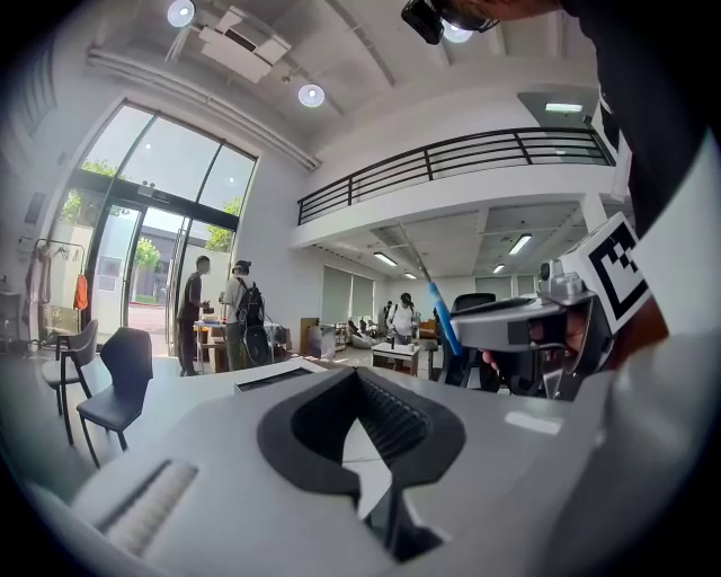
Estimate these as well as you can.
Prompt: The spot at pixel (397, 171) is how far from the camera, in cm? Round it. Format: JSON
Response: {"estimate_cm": 269}

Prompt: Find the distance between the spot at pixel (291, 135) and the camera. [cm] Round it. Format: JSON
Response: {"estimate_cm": 351}

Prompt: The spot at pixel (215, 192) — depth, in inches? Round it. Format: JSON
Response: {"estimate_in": 102}

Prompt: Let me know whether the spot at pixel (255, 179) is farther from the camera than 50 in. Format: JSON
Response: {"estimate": true}

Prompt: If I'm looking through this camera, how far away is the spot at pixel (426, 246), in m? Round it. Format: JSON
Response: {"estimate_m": 4.08}

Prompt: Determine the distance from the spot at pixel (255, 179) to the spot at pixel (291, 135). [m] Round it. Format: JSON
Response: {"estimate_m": 1.79}

